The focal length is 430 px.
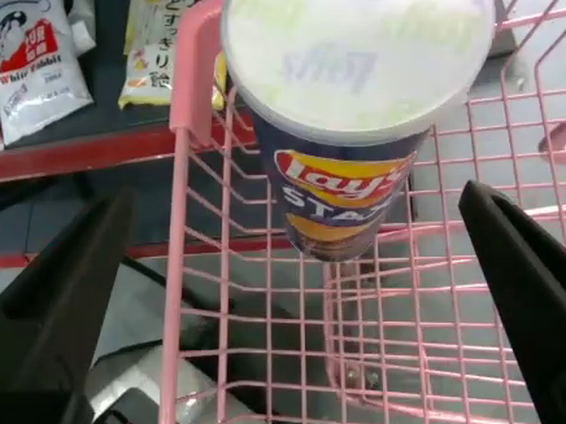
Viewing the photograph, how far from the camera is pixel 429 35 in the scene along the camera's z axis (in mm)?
111

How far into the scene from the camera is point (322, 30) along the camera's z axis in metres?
0.115

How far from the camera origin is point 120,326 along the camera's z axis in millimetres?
991

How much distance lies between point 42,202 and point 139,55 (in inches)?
27.10

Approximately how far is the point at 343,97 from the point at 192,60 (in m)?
0.156

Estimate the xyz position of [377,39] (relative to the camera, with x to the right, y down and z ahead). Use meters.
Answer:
(0.024, -0.045, 0.112)

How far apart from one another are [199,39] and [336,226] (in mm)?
138

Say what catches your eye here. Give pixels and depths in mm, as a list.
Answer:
- can [357,108]: 109 mm

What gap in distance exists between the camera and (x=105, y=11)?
558 millimetres

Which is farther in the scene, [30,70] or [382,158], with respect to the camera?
[30,70]

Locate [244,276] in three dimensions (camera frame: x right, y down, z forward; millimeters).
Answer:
(-87, 148, 958)

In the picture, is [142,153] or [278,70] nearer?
[278,70]

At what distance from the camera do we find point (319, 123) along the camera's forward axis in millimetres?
109

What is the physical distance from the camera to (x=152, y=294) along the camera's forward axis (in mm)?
979

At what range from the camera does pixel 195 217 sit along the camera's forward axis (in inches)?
35.83

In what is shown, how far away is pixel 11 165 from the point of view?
0.564 meters

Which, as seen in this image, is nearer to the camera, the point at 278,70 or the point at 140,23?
the point at 278,70

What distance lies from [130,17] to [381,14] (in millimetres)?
496
